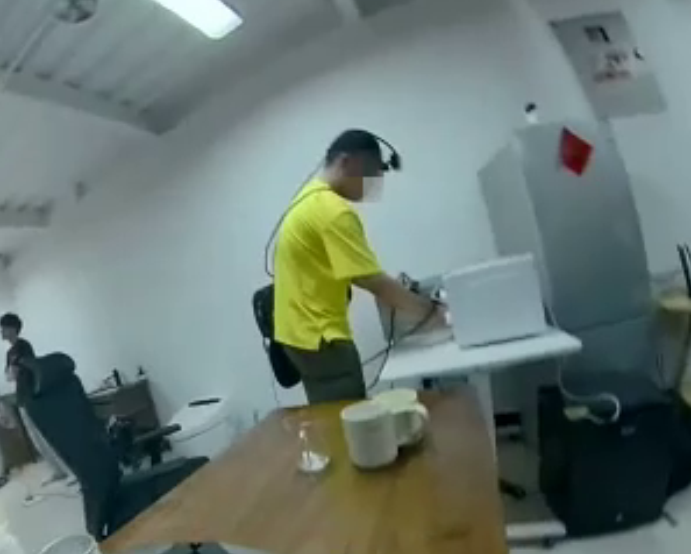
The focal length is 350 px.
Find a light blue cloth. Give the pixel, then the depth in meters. Not found.
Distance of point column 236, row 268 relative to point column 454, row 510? 2.27 m.
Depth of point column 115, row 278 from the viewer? 2.76 m.
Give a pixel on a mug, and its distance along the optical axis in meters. column 385, row 431, 0.57 m
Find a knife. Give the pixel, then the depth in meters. No knife in view.
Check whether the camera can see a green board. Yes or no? No.
